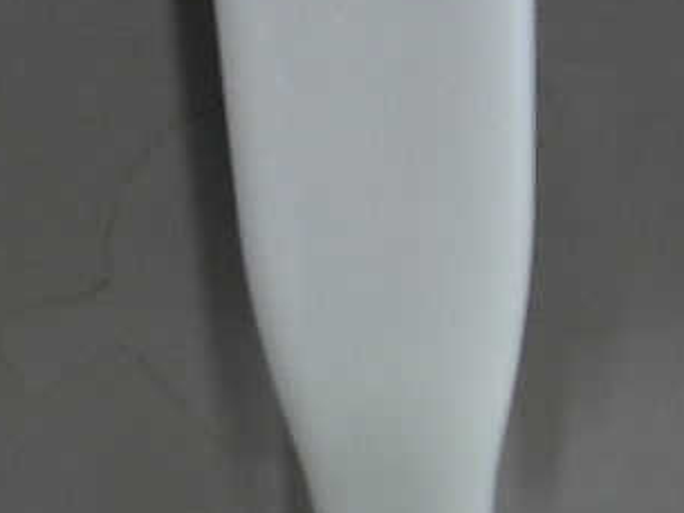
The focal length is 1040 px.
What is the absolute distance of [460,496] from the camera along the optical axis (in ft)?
0.57

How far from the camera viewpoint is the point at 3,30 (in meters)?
0.17

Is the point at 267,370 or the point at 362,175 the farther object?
the point at 267,370

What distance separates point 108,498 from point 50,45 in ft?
0.28

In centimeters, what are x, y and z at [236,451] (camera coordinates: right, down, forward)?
(-2.0, 3.7, 19.7)

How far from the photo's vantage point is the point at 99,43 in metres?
0.18

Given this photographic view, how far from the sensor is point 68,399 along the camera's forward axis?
0.19 meters

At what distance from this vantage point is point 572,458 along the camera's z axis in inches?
8.08

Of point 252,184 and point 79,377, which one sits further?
point 79,377

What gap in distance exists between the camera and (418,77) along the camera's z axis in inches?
5.89

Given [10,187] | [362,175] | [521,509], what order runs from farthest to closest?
1. [521,509]
2. [10,187]
3. [362,175]

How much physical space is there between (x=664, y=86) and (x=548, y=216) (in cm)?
3.0

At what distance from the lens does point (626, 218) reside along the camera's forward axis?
195 millimetres

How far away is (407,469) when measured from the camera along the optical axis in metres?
0.17

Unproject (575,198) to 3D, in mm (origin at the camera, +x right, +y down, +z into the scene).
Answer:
(42, -11, 193)

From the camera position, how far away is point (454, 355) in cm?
16.2

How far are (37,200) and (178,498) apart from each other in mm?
63

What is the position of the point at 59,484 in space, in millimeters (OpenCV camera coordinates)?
(-54, 44, 195)

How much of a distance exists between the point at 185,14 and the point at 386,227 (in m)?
0.06

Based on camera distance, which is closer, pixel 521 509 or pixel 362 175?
pixel 362 175

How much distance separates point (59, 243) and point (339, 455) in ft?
0.21

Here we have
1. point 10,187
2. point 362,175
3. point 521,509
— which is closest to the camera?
point 362,175

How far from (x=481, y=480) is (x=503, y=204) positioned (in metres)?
0.05
